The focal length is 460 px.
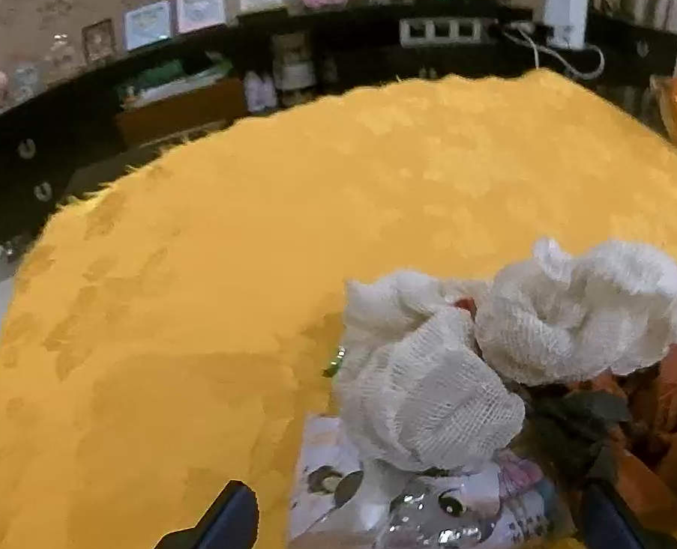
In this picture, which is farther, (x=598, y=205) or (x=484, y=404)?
(x=598, y=205)

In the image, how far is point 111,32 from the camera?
1032mm

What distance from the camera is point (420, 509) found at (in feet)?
0.324

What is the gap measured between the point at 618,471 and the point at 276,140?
39.6 cm

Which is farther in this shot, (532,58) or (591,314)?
(532,58)

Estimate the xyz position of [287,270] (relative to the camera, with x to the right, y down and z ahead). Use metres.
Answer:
(-0.029, -0.003, 0.260)

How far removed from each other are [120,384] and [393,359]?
16.1cm

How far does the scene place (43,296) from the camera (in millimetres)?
284

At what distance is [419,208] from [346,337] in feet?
0.627

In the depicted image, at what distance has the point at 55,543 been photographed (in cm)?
14.3

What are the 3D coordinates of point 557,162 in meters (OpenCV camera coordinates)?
(0.176, -0.101, 0.351)

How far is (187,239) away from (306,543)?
24.3 cm

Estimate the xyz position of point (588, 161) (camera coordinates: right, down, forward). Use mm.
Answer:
(208, -107, 353)

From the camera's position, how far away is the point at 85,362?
22.3cm

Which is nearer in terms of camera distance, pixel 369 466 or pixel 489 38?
pixel 369 466

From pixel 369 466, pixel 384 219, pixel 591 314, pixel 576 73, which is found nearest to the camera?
pixel 591 314

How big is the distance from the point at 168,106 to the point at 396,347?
1.275 m

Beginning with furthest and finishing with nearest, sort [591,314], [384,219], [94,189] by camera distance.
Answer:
1. [94,189]
2. [384,219]
3. [591,314]

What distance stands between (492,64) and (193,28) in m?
0.831

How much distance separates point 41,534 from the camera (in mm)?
146

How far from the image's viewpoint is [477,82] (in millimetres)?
557

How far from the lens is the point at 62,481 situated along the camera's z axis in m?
0.167

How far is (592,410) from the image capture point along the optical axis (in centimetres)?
9.5
